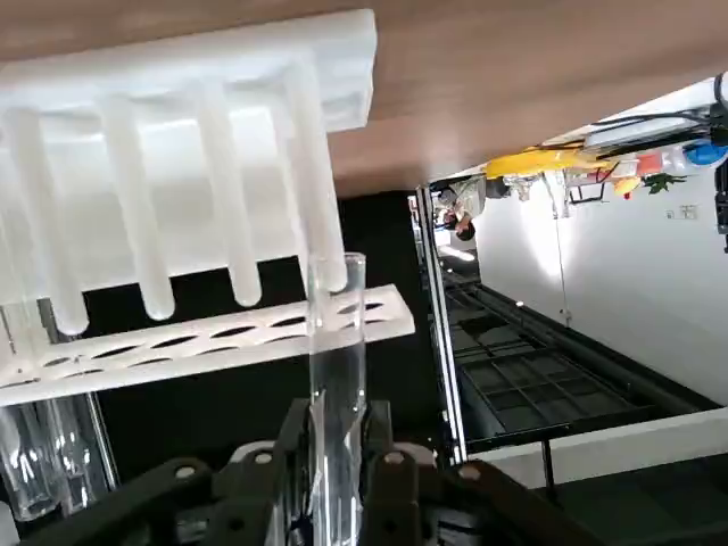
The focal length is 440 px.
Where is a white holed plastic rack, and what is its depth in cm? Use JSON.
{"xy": [160, 159], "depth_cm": 17.4}
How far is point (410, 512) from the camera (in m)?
0.08
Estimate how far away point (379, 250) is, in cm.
143.2
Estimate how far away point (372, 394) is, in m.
1.47
